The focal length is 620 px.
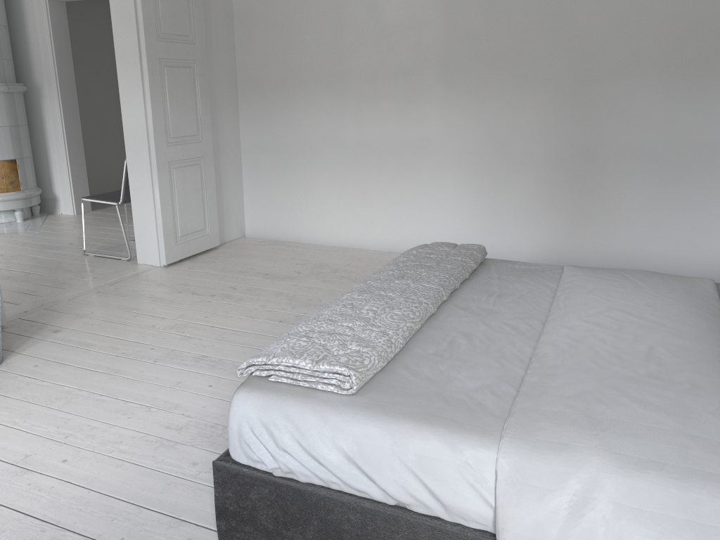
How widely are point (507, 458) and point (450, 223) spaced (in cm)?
361

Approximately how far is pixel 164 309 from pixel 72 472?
1.68 m

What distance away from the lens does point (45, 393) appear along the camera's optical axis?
2.73 metres

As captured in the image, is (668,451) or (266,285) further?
(266,285)

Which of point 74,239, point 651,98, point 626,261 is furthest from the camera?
point 74,239

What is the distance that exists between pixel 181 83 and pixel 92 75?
3.78 meters

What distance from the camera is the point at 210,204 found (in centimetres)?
505

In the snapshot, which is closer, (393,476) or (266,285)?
(393,476)

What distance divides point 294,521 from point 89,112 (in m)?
7.29

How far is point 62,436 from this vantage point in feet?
7.84

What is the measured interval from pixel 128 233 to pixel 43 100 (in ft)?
6.80

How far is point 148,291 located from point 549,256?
112 inches

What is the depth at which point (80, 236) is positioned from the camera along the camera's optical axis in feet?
18.6

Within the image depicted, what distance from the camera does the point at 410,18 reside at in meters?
4.58

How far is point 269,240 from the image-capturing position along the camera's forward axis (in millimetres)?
5496

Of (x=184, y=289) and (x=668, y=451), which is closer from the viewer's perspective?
(x=668, y=451)

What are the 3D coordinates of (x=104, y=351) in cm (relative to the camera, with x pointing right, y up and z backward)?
(-130, -43, -316)

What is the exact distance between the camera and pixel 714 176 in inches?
160

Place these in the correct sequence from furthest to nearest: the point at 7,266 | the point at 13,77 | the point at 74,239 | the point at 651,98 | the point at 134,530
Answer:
the point at 13,77 → the point at 74,239 → the point at 7,266 → the point at 651,98 → the point at 134,530

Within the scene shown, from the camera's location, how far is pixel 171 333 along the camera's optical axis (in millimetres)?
3401

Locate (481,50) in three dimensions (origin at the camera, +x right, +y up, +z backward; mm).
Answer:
(863, 1543, -4438)

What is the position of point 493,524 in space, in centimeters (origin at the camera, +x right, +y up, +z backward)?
(30, -57, -138)

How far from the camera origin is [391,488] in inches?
57.2
